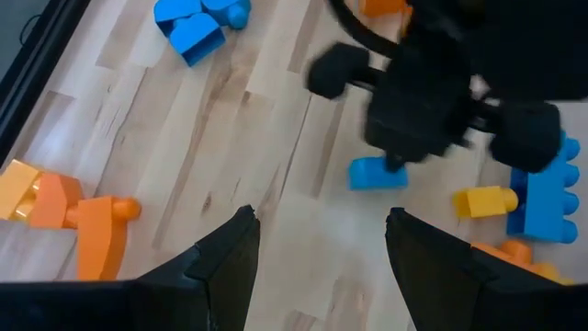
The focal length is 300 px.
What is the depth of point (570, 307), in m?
0.041
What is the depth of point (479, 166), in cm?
36.0
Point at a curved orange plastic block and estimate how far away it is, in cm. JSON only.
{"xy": [105, 212], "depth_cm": 33.2}
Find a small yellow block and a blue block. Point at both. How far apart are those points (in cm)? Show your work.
Small yellow block: at (492, 200), depth ≈ 32.0 cm
Blue block: at (370, 177), depth ≈ 32.4 cm
Difference in the image plane ≈ 13.5 cm
Depth difference = 32.4 − 32.0 = 0.4 cm
Straight-line distance = √(difference in the image plane² + depth difference²) = √(13.5² + 0.4²) = 13.5 cm
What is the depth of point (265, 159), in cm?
37.2
